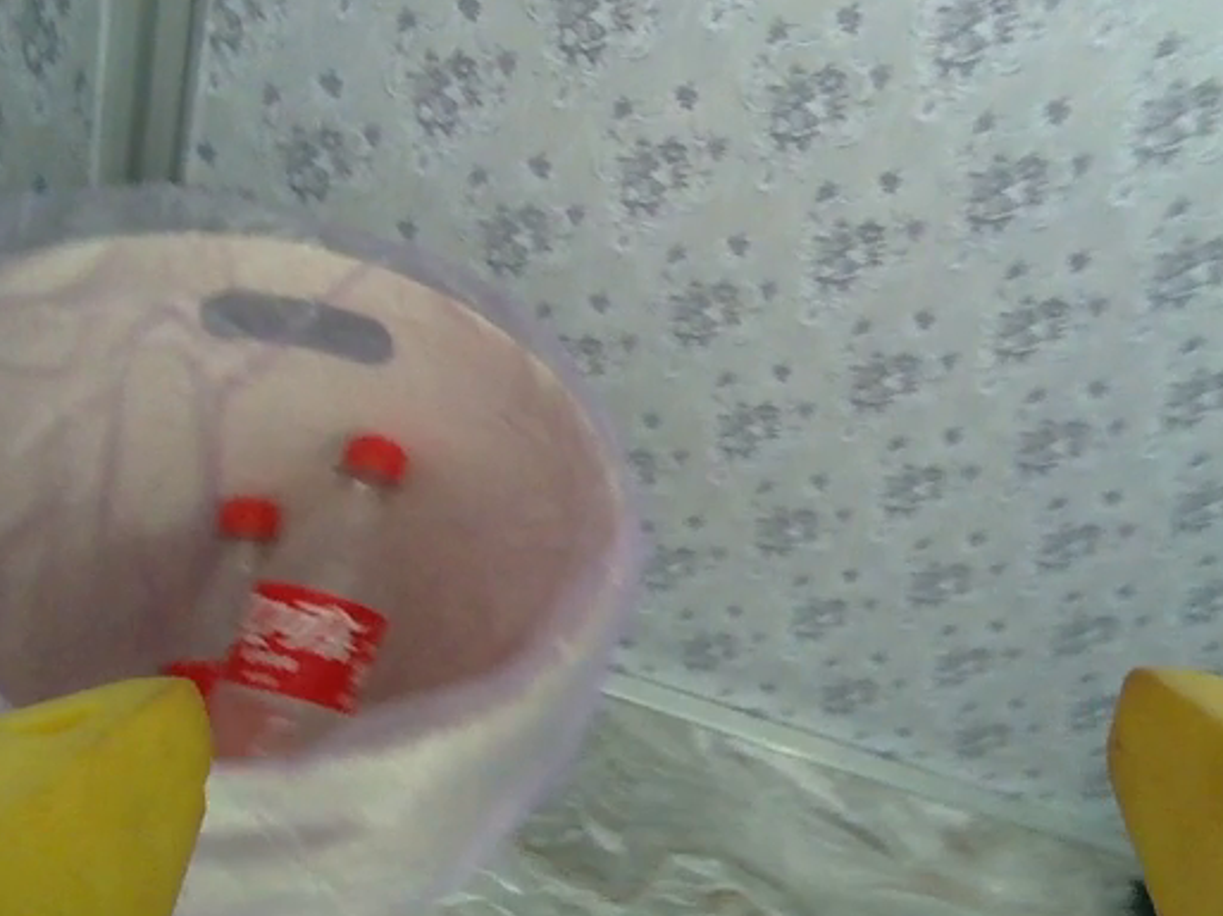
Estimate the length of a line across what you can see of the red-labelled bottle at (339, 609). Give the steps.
Physical span ≈ 5.8 cm
Edges: (263, 579), (384, 628)
Span in pixels = √((384 − 263)² + (628 − 579)²) = 131 px
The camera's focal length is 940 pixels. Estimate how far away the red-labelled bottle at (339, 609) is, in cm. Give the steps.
Distance = focal length × physical span ÷ span in pixels = 940 × 5.8 ÷ 131 = 41.6 cm
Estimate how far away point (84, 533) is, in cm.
44.1
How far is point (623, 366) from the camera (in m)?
0.566
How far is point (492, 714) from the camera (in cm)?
27.1
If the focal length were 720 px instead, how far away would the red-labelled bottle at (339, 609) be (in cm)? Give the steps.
Distance = focal length × physical span ÷ span in pixels = 720 × 5.8 ÷ 131 = 31.9 cm
